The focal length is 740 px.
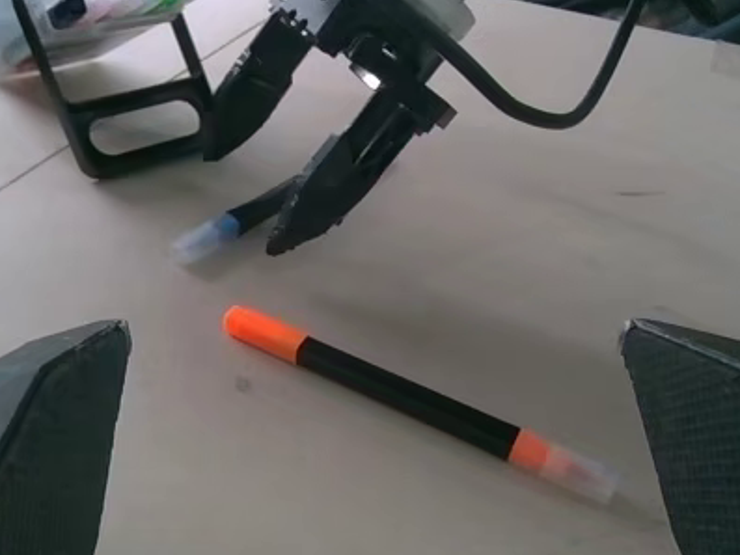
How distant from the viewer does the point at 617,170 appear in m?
0.41

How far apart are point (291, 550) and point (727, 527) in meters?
0.14

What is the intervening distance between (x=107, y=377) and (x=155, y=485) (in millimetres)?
133

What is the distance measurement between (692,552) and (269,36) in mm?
267

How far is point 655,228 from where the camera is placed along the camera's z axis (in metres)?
0.36

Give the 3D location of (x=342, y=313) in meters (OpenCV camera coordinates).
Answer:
(-0.011, 0.014, 0.283)

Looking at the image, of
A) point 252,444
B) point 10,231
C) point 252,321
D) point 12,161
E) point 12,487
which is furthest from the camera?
point 12,161

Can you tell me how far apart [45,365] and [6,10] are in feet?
1.12

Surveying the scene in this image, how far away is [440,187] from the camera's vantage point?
36.9 cm

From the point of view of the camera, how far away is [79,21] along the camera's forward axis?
0.32 metres

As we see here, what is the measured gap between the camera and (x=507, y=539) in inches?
8.35

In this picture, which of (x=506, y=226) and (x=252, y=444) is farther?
(x=506, y=226)

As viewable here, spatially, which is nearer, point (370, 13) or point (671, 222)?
point (370, 13)

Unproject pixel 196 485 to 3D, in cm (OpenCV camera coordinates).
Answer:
(-5.1, 6.1, 21.1)

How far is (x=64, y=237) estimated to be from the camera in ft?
0.98

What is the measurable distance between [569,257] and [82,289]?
206 mm

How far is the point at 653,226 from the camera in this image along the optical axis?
0.37 meters

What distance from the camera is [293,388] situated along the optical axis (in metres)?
0.25

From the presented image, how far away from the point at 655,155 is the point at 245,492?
1.049 ft

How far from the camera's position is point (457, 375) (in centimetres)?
26.5

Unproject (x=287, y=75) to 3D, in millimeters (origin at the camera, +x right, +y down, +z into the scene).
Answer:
(-36, -87, 319)

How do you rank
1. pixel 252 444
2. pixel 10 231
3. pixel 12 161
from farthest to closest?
pixel 12 161
pixel 10 231
pixel 252 444

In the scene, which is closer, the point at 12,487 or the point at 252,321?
the point at 12,487
